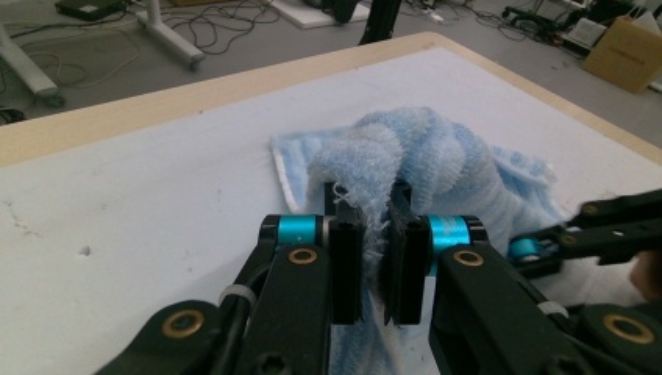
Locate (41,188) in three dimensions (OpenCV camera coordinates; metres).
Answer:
(-0.185, 0.000, 0.214)

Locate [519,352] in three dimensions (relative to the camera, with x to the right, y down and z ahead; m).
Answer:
(0.027, 0.024, 0.048)

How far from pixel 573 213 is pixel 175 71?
1.584m

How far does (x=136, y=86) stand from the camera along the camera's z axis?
53.43 inches

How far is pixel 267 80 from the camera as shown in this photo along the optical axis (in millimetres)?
377

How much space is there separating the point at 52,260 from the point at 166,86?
140.0 centimetres

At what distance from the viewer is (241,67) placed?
1.610 meters

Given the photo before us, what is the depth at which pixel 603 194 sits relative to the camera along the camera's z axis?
32.9cm

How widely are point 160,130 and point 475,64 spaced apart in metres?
0.435

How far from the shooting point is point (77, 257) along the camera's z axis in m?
0.188

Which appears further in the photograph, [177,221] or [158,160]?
[158,160]

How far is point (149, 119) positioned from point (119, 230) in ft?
0.398

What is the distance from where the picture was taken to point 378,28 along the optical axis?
130.5cm

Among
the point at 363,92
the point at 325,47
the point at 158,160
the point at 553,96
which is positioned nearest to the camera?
the point at 158,160

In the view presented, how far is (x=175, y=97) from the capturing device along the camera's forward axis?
32.0cm

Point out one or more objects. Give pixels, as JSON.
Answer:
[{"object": "towel", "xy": [437, 157]}]

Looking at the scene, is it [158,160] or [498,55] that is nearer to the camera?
[158,160]

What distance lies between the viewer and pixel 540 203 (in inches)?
8.33
